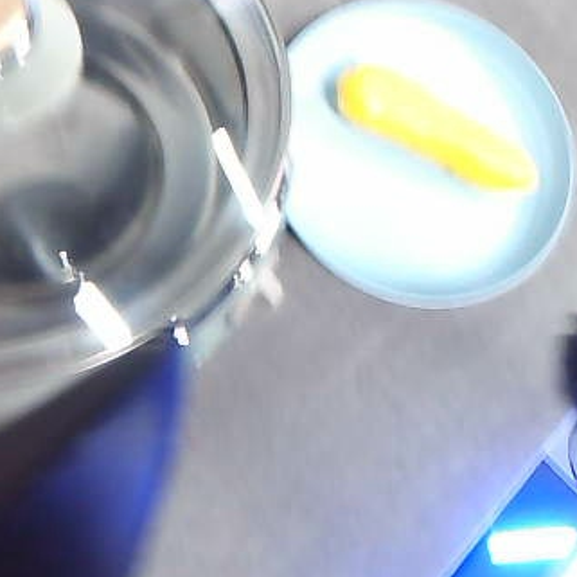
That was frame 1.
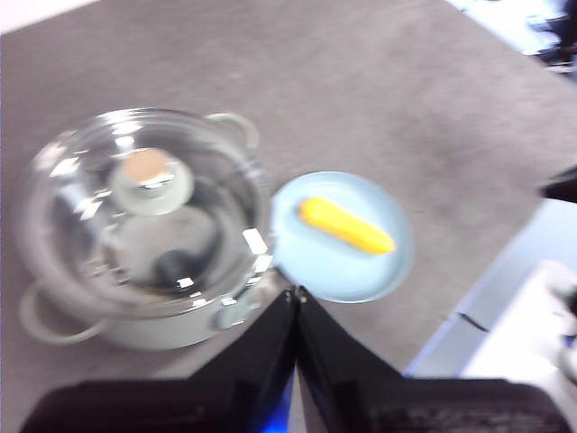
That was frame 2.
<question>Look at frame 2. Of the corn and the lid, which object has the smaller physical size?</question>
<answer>the corn</answer>
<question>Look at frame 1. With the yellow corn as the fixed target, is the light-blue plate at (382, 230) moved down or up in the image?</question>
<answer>up</answer>
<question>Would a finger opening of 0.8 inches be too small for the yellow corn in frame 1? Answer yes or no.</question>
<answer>yes</answer>
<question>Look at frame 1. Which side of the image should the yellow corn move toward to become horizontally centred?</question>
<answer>left</answer>
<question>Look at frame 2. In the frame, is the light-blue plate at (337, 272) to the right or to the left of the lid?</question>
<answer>right</answer>
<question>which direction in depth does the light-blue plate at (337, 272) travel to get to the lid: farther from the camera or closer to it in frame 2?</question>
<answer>closer</answer>
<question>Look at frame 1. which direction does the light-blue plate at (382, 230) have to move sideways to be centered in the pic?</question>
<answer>left</answer>
